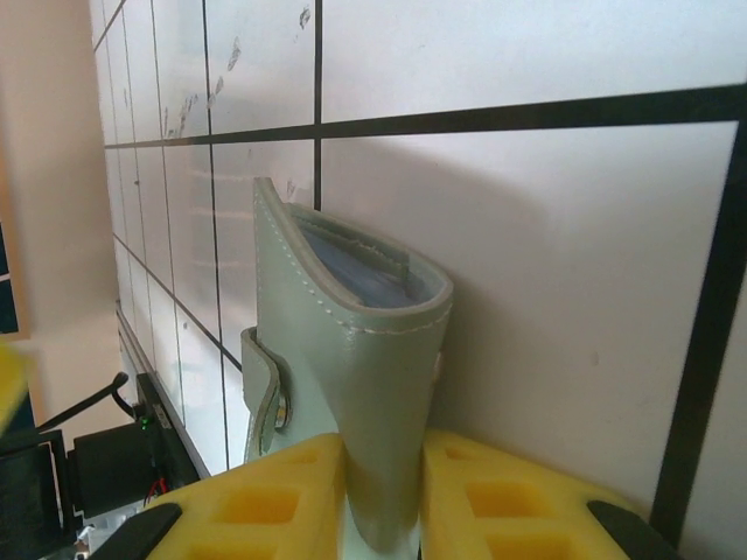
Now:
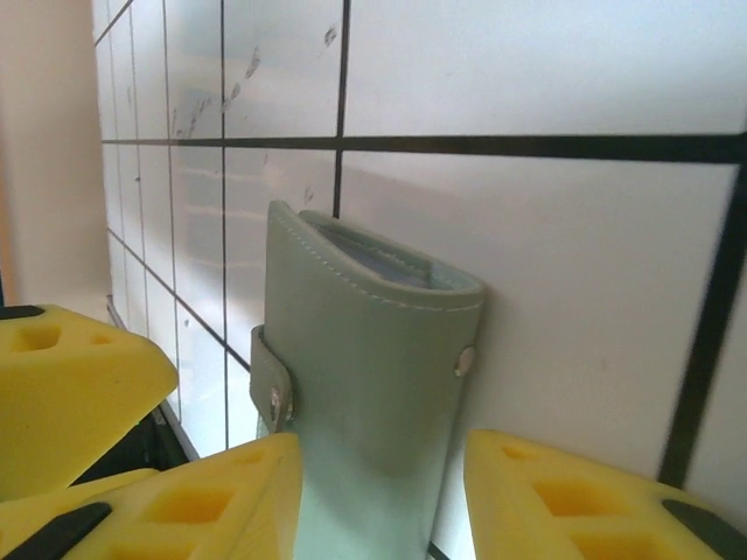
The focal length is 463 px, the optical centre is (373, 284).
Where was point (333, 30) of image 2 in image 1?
[307, 11]
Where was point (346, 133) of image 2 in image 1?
[323, 120]
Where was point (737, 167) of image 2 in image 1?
[735, 125]
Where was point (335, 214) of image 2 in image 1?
[316, 206]
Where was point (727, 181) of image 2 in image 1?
[727, 143]
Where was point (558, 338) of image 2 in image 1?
[545, 331]
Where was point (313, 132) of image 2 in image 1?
[292, 121]
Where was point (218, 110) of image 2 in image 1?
[205, 106]
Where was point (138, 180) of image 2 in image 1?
[137, 183]
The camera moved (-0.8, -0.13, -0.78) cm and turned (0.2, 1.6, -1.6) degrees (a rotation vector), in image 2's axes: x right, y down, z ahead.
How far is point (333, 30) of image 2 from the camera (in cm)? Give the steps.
In image 1: (307, 11)
Lens distortion: small
Corrected for the turn = (307, 11) rotated by (-0.2, -1.6, 1.6) degrees = (302, 10)
Shift in x = 302 − 333 = -31 px
Pixels from centre = 302 − 373 = -71 px
Depth = (focal length × move right − pixels from centre × move ahead) / shift = (463 × (-0.8) − (-71) × (-0.78)) / (-31) = (-370.4 − 55.38) / (-31) = -425.78 / (-31) = 13.7 cm
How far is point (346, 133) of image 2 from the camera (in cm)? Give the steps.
In image 1: (323, 120)
Lens distortion: small
Corrected for the turn = (323, 120) rotated by (-0.2, -1.6, 1.6) degrees = (315, 120)
Shift in x = 315 − 346 = -31 px
Pixels from centre = 315 − 373 = -58 px
Depth = (focal length × move right − pixels from centre × move ahead) / shift = (463 × (-0.8) − (-58) × (-0.78)) / (-31) = (-370.4 − 45.24) / (-31) = -415.64 / (-31) = 13.4 cm
